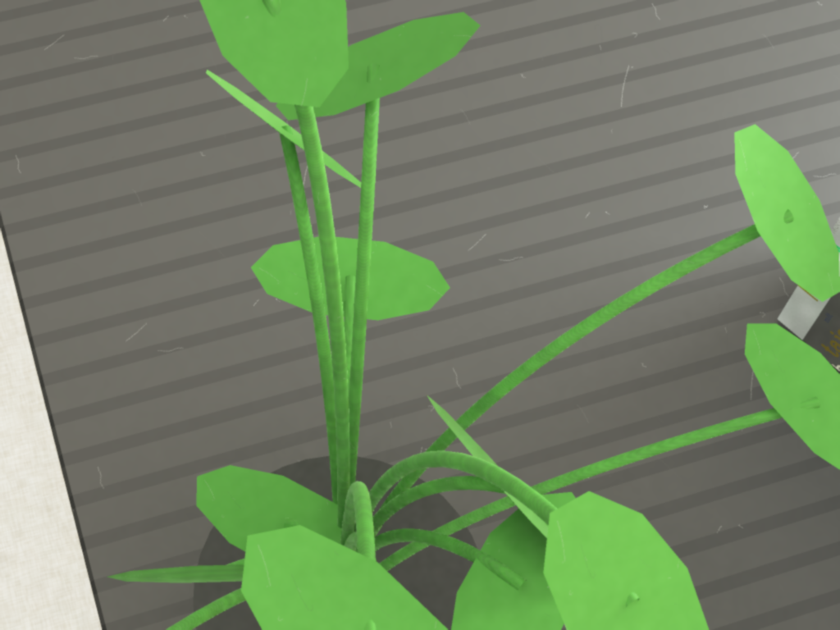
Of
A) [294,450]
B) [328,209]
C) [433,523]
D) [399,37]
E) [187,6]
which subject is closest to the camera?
[328,209]

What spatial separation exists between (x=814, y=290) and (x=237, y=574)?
0.195 meters

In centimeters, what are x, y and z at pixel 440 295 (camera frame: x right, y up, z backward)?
(0.7, 0.7, -58.4)

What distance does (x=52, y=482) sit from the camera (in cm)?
144.6

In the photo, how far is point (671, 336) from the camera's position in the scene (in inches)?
29.94

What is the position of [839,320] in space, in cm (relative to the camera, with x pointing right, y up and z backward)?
(18.6, -0.2, -73.0)

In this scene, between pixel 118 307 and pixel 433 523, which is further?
pixel 118 307

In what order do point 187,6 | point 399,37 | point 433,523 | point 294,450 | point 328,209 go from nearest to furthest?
point 328,209, point 399,37, point 433,523, point 294,450, point 187,6

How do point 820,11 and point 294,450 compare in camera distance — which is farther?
point 820,11

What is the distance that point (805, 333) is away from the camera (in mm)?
758

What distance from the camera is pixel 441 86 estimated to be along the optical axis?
811 mm

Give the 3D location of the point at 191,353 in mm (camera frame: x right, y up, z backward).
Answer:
(-103, -17, -741)

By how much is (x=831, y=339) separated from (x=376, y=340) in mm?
206

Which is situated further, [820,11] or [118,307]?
[820,11]

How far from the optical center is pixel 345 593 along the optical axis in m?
0.349

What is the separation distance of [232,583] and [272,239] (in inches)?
8.50

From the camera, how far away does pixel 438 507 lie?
61.6cm

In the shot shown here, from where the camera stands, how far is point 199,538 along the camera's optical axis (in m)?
0.704

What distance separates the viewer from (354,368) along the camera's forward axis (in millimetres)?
484

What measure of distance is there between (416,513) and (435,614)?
39mm

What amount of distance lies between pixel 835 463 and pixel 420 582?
0.512 feet

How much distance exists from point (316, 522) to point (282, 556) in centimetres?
18.9

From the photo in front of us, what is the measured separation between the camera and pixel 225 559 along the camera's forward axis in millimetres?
602
